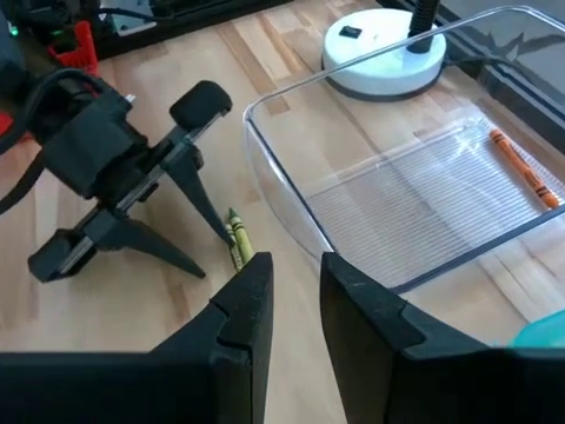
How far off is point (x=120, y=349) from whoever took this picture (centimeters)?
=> 26.4 cm.
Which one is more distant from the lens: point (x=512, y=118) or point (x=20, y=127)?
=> Point (x=512, y=118).
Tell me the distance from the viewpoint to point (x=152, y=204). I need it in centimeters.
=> 33.7 cm.
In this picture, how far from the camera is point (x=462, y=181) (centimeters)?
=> 32.6 cm.
